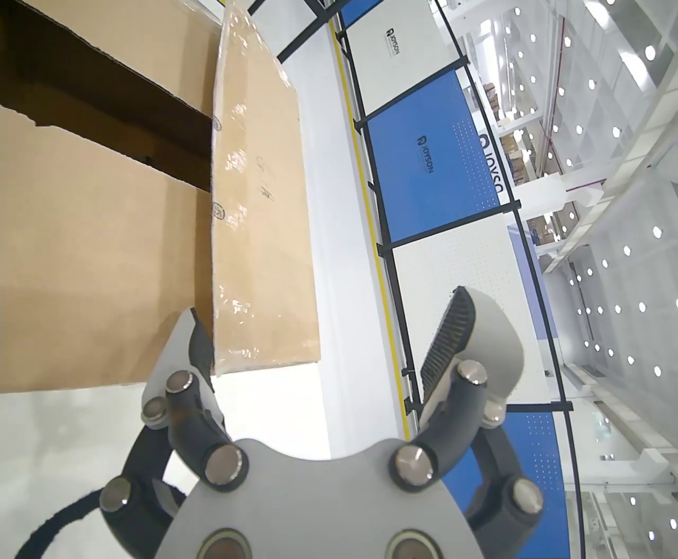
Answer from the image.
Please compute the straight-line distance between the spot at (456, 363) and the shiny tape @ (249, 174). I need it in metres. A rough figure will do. 0.18 metres
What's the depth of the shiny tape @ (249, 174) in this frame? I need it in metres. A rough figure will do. 0.19 metres
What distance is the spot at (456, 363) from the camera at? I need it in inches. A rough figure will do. 3 inches
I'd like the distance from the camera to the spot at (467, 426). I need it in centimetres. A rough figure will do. 7 centimetres
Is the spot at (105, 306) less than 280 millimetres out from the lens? Yes
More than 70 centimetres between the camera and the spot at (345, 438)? Yes
